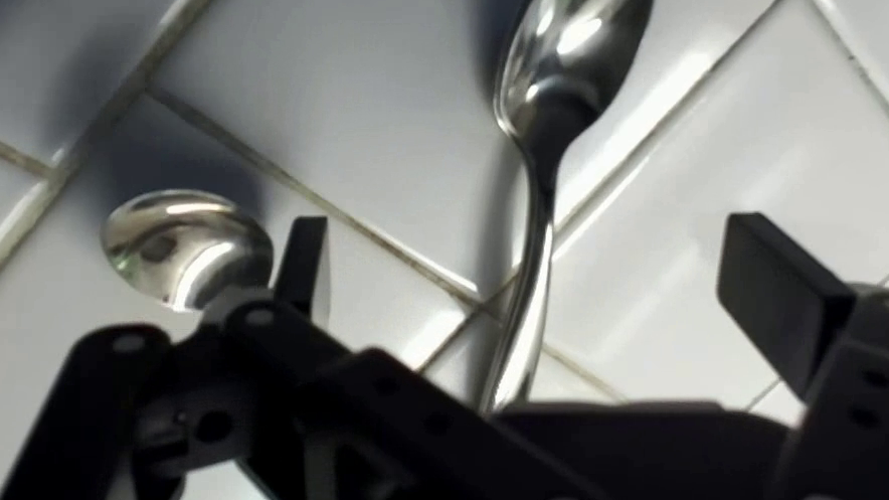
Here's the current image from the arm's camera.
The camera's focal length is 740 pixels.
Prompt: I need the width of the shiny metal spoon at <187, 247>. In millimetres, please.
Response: 28

